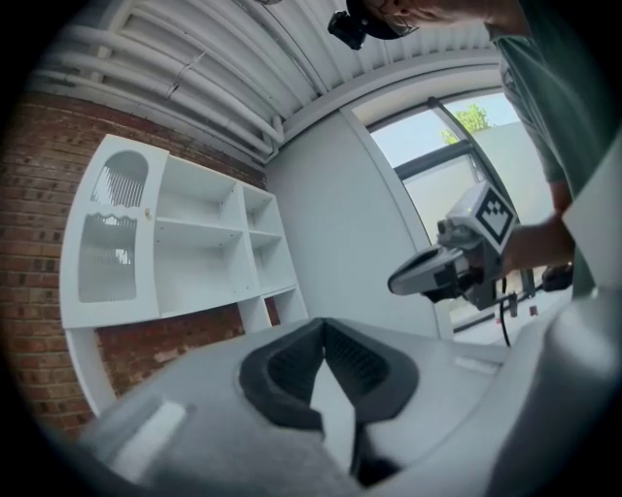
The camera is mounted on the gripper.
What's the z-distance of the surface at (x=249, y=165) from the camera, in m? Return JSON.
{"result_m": 1.51}

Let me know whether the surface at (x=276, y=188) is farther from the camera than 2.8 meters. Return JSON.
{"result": false}

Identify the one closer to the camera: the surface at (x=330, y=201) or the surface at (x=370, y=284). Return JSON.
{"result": "surface at (x=370, y=284)"}

